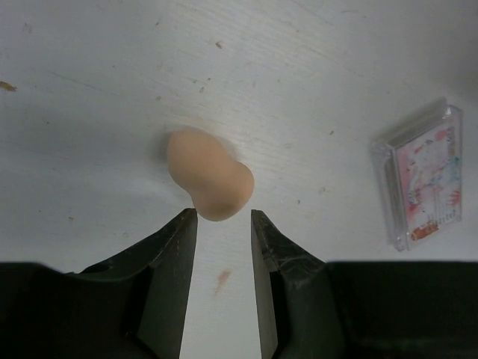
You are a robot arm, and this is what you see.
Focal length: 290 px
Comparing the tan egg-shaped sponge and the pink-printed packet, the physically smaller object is the tan egg-shaped sponge.
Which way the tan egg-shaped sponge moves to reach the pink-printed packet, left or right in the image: right.
